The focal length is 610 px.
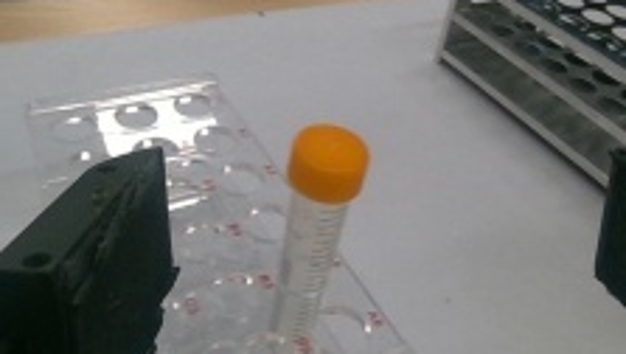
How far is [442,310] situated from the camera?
0.277 m

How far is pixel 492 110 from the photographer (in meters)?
0.411

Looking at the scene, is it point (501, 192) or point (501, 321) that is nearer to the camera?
point (501, 321)

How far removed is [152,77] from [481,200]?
0.215 metres

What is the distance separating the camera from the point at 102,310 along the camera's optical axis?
7.1 cm

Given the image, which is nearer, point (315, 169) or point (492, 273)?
point (315, 169)

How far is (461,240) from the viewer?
12.36 inches

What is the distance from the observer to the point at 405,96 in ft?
1.344

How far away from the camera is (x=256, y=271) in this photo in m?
0.192

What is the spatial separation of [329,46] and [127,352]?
1.281 feet

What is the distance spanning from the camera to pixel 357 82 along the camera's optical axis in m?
0.416

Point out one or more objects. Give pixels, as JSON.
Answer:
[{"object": "clear rack", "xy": [192, 262]}]

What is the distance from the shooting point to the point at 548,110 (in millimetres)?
389

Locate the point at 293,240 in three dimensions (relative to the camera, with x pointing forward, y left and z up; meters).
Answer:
(0.174, 0.006, -0.018)

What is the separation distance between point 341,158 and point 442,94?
0.913 ft

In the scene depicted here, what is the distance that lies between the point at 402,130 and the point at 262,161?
0.166 metres

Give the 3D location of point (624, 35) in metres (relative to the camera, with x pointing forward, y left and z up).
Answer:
(0.354, -0.184, 0.083)

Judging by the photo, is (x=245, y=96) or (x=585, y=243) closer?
(x=585, y=243)
